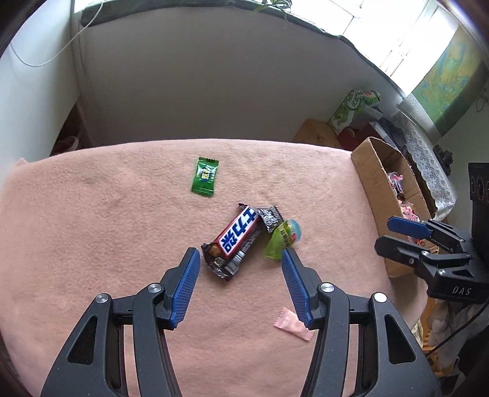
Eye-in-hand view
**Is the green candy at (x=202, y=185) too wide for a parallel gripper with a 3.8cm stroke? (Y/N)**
N

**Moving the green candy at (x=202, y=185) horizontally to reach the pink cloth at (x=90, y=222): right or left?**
left

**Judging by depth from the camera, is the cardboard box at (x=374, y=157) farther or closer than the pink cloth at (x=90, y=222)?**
farther

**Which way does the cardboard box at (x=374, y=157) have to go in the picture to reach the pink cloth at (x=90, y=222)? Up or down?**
down

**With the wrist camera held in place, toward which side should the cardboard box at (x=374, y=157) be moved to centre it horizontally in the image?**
left

